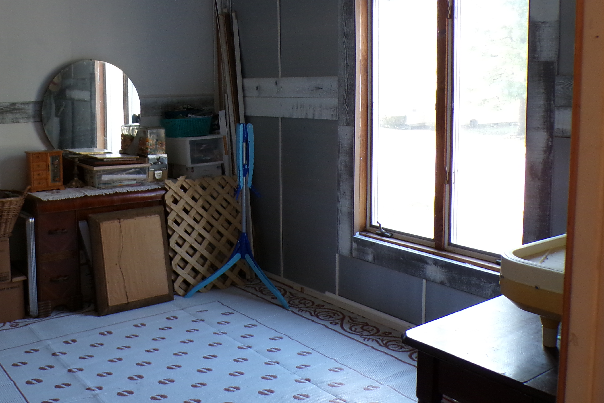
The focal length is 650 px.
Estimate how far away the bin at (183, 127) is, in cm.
471.6
